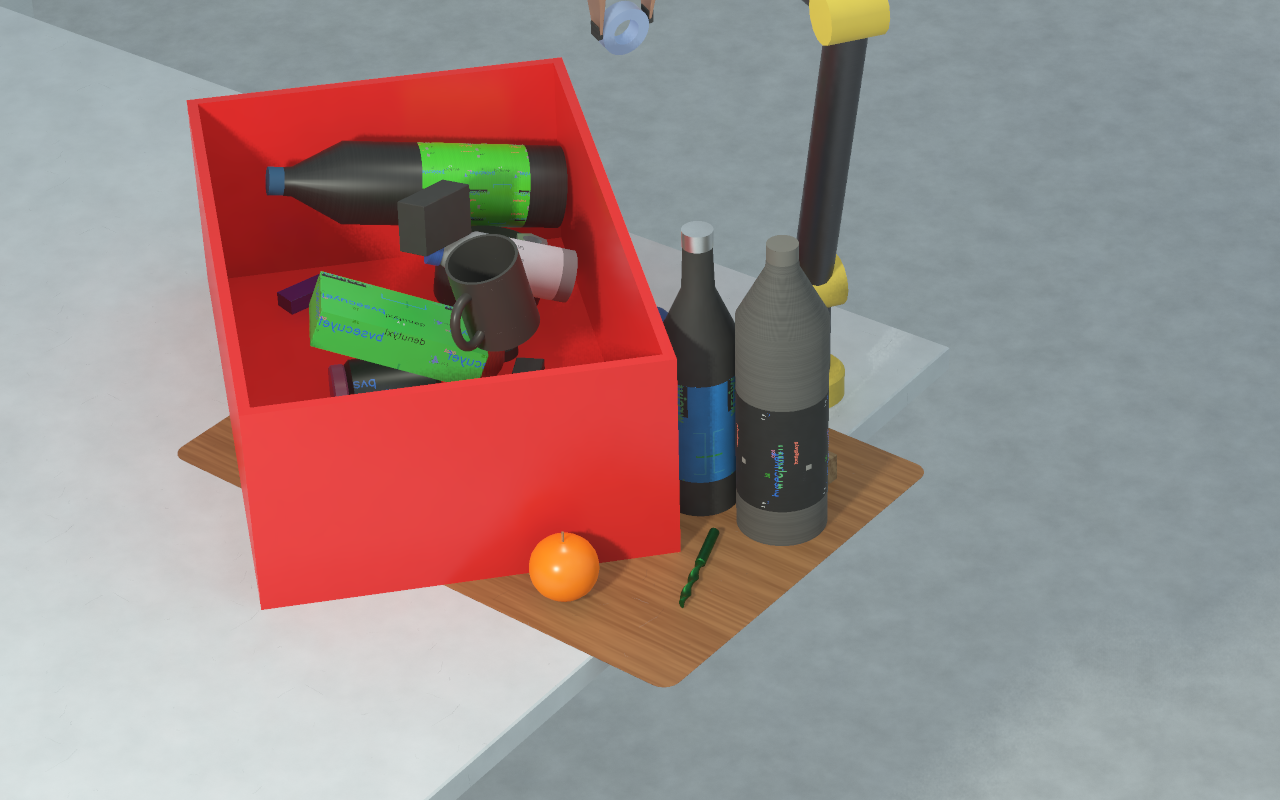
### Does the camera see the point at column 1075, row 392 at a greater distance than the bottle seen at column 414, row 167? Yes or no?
yes

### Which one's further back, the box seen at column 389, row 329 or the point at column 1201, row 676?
The point at column 1201, row 676.

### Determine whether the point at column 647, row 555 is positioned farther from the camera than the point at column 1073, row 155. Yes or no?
no

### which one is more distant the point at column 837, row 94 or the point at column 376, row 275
The point at column 376, row 275 is more distant.

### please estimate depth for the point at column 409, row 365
3.08 m, roughly.

